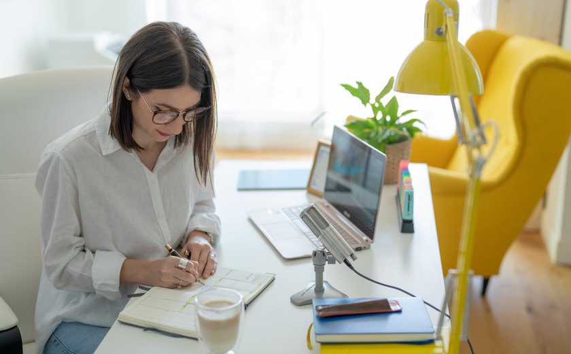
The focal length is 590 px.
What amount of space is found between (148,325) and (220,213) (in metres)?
0.65

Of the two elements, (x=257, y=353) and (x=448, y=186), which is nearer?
(x=257, y=353)

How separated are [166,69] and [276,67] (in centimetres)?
294

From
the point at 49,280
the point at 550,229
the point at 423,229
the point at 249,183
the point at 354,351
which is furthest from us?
the point at 550,229

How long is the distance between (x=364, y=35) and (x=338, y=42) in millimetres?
179

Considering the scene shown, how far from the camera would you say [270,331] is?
3.76 feet

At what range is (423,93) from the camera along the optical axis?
4.35ft

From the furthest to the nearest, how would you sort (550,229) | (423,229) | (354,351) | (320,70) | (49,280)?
1. (320,70)
2. (550,229)
3. (423,229)
4. (49,280)
5. (354,351)

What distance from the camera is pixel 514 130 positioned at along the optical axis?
7.55ft

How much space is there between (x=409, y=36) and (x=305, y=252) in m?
2.74

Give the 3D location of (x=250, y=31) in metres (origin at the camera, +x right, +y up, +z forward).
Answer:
(-0.24, 1.00, 4.11)

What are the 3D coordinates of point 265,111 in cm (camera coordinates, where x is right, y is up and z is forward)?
(-15, 47, 431)

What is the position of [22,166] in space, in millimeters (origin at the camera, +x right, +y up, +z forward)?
(-688, 28, 1557)

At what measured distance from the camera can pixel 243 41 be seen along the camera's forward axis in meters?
4.12

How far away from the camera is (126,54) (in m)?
1.33

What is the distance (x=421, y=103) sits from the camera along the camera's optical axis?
156 inches

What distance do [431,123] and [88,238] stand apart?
118 inches

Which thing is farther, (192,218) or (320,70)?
(320,70)

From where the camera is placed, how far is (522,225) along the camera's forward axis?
244 cm

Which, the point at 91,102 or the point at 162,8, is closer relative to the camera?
the point at 91,102

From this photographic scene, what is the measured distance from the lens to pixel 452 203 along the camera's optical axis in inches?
92.0

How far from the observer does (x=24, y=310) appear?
60.8 inches

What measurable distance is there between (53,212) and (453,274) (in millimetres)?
885
